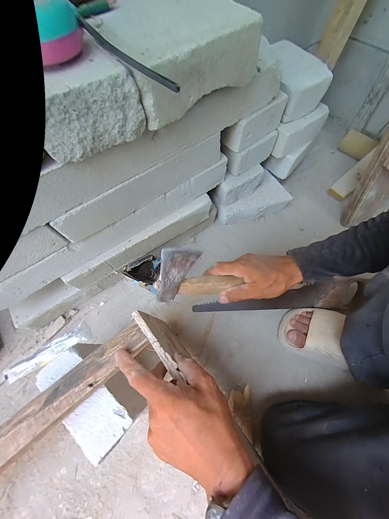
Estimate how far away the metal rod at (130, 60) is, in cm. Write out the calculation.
Edges: (78, 23), (178, 92)
Actual size ≈ 13.2 cm
Size in pixels = √((178 − 78)² + (92 − 23)²) = 121 px
Focal length ≈ 200 px
Distance from the camera = focal length × actual size / size in pixels = 200 × 13.2 / 121 = 21.8 cm
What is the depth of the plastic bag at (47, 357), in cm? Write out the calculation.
Edges: (4, 377), (90, 329)
Actual size ≈ 25.2 cm
Size in pixels = √((90 − 4)² + (377 − 329)²) = 98 px
Distance from the camera = focal length × actual size / size in pixels = 200 × 25.2 / 98 = 51.4 cm
